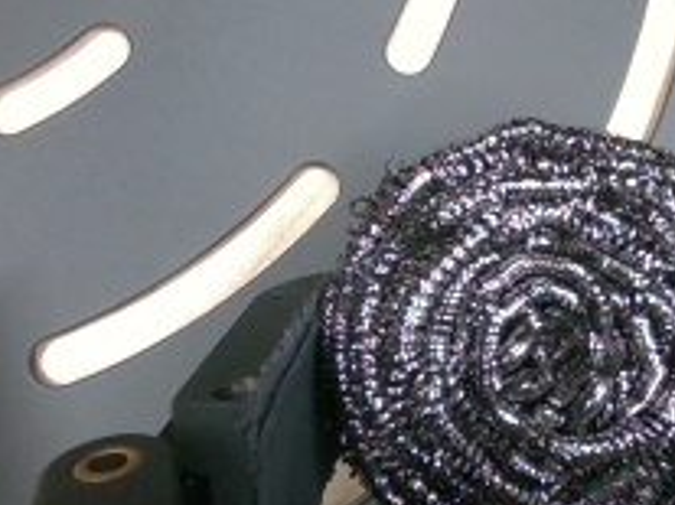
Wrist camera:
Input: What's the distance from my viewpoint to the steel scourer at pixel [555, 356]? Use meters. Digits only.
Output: 0.076
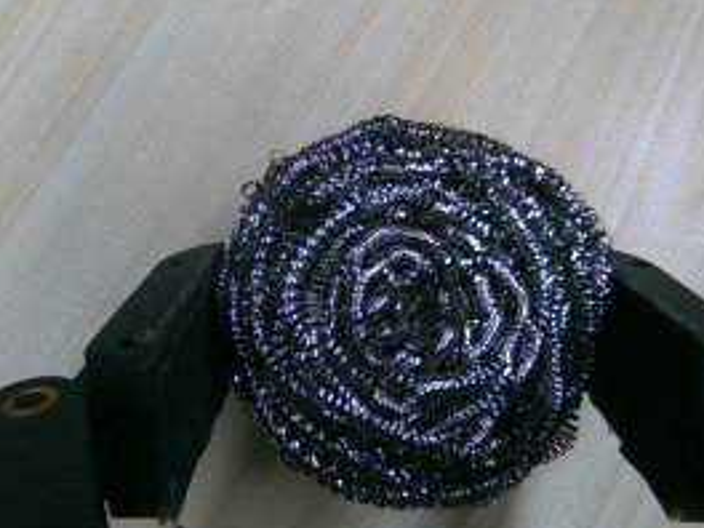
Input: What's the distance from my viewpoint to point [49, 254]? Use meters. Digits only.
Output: 0.114
